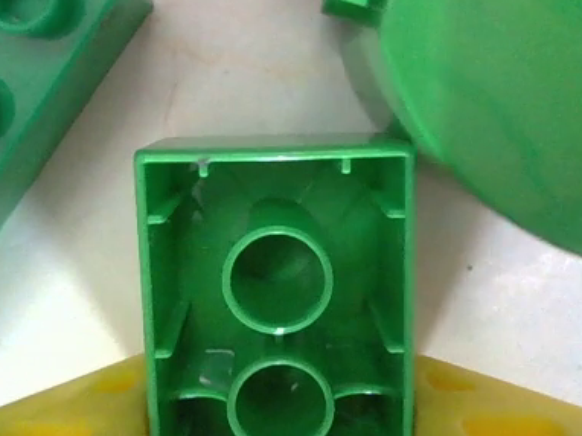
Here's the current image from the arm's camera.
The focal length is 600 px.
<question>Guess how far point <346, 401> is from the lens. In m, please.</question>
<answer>0.080</answer>
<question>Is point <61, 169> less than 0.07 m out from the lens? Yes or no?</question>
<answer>No.</answer>
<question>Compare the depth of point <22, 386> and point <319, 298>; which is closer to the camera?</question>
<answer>point <319, 298></answer>
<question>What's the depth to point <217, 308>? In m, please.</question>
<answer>0.082</answer>
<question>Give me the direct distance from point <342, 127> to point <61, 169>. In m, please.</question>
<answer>0.042</answer>
